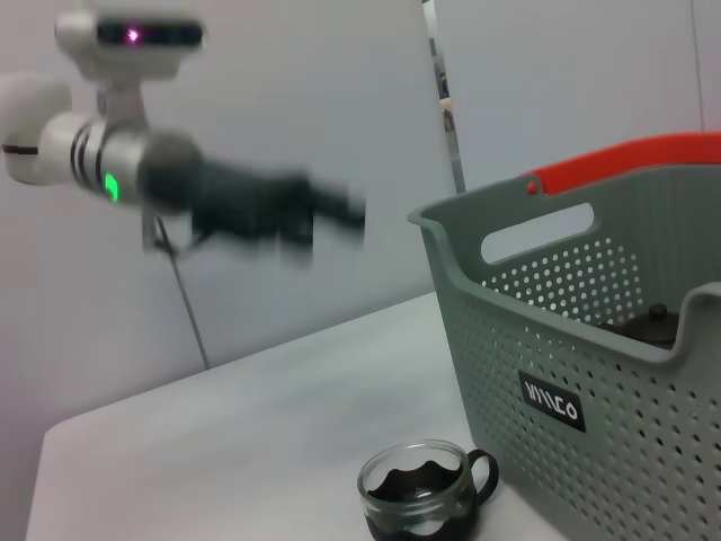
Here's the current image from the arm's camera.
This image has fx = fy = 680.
The camera is separated from the point at (188, 296) by 88.0 centimeters.
Taking depth into account, the point at (507, 493) and the bin near (586, 337) are 20.8 centimeters apart.
The range from the camera to the bin near (586, 337) is 32.4 centimeters.
